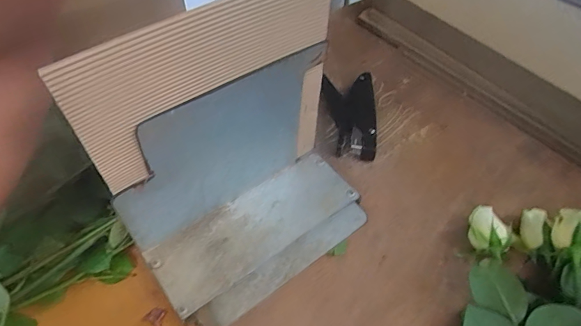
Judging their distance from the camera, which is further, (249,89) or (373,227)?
(373,227)

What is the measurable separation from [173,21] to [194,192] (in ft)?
0.550

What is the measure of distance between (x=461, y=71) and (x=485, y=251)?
29.7cm

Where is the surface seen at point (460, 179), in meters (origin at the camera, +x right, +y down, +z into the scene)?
(0.213, 0.021, 0.490)

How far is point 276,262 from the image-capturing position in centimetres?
39.4

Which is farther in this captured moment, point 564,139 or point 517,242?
point 564,139

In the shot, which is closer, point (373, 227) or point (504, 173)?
point (373, 227)

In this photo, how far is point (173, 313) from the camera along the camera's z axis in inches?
14.63

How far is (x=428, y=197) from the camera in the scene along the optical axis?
468 millimetres

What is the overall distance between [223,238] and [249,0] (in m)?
0.228

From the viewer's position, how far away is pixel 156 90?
0.899 feet

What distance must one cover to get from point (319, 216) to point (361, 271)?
7.1 centimetres

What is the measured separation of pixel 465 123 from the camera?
21.79 inches

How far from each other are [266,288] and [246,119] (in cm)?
16.0

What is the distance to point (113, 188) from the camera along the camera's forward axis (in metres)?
0.309

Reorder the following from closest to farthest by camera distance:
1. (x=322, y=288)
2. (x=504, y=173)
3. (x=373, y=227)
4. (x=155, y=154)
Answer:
1. (x=155, y=154)
2. (x=322, y=288)
3. (x=373, y=227)
4. (x=504, y=173)

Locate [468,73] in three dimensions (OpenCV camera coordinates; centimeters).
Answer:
(26.1, -13.1, 57.8)

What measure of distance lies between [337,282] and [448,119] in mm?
291

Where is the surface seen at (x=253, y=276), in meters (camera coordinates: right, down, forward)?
(-0.036, 0.110, 0.381)

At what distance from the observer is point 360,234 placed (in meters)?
0.434

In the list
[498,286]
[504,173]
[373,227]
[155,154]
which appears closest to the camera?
[155,154]

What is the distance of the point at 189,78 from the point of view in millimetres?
285

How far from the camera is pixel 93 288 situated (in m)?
0.390
